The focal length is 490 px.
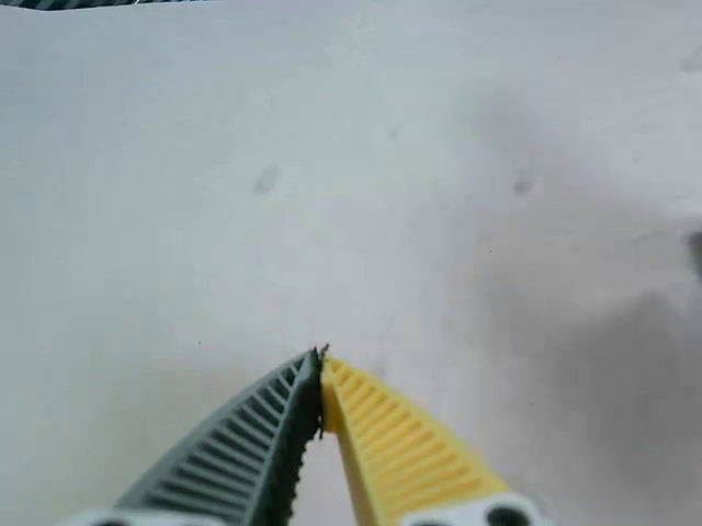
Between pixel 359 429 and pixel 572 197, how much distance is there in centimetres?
19.5

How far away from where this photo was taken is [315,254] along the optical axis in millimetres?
256

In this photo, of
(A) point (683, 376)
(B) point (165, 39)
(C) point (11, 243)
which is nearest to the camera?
(A) point (683, 376)

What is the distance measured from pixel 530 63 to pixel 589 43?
40 mm

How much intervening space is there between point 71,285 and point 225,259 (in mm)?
85

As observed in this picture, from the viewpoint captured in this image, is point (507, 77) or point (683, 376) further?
point (507, 77)

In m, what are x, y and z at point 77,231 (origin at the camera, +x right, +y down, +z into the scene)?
(-0.160, -0.020, 0.290)

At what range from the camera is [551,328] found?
215mm

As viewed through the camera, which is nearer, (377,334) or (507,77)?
(377,334)

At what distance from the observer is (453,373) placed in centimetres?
21.1

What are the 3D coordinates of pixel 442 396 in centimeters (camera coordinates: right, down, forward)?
(3.8, 5.4, 20.6)

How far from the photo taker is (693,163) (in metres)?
0.251

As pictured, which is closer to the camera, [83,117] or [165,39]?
[83,117]

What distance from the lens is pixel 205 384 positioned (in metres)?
0.225

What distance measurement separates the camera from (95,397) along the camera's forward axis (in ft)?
0.752

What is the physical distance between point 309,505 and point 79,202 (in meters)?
0.230

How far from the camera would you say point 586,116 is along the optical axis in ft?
0.920

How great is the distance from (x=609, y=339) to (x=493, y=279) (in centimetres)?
5.4

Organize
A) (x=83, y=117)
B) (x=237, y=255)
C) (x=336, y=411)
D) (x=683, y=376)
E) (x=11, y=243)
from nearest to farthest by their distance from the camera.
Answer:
(x=336, y=411), (x=683, y=376), (x=237, y=255), (x=11, y=243), (x=83, y=117)

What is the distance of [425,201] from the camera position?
26.5 centimetres

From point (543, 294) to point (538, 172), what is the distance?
75mm

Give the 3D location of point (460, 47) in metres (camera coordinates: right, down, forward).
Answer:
(0.073, -0.146, 0.333)

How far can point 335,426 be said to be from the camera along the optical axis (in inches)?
4.74
